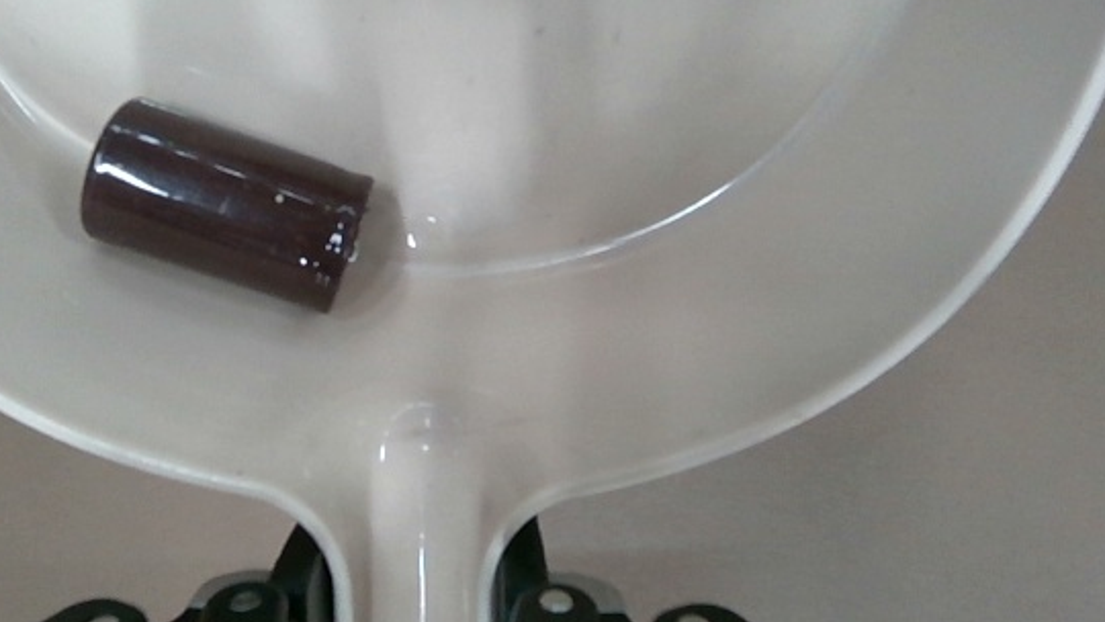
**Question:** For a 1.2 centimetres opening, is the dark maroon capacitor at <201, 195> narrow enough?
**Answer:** no

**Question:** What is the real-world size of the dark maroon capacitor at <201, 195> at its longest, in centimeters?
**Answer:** 5.3 centimetres

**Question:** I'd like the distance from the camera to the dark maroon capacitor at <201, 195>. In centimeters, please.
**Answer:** 15.9 centimetres

